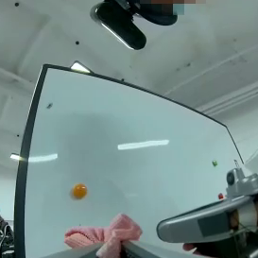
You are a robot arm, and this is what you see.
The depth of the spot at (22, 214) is 0.20 m.
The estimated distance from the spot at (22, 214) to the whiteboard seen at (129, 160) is 0.31 m.
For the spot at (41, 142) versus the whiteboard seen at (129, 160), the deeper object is the whiteboard seen at (129, 160).
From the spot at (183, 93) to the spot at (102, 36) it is 1.96 m.
